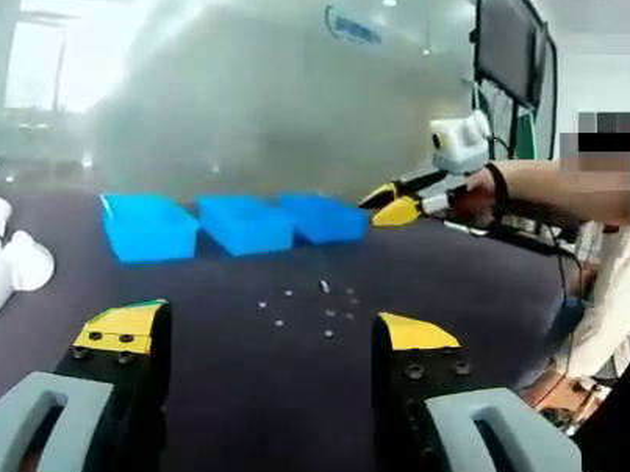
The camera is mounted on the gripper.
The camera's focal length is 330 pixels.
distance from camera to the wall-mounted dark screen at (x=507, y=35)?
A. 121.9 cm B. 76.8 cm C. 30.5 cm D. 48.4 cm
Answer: B
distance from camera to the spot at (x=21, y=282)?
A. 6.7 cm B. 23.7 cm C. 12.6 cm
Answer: B
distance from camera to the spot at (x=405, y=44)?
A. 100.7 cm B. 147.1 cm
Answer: A
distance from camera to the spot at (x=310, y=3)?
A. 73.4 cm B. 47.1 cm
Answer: A
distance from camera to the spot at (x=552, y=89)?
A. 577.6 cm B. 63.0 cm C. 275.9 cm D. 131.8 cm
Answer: C
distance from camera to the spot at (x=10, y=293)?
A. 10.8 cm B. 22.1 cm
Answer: B
